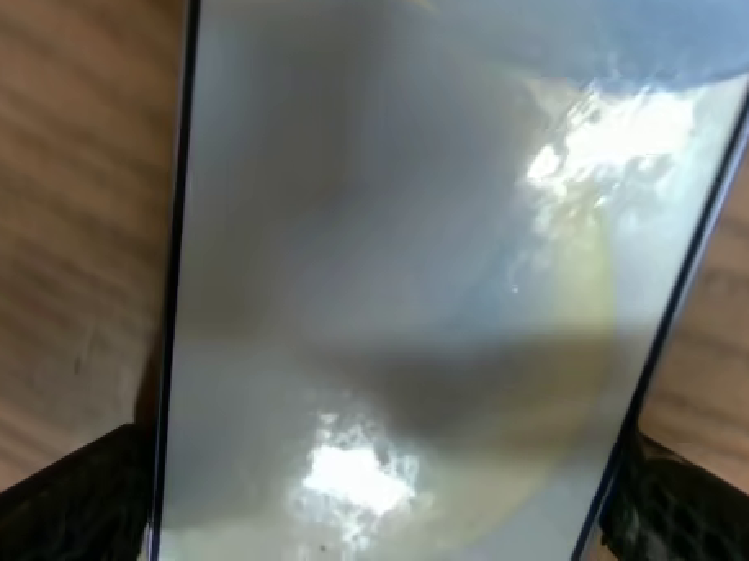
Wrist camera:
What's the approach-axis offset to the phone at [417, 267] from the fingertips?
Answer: 6 mm
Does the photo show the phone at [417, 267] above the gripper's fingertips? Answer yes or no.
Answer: Yes
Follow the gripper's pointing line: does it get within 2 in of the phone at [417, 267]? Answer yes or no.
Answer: Yes
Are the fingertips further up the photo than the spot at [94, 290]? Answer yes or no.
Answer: No
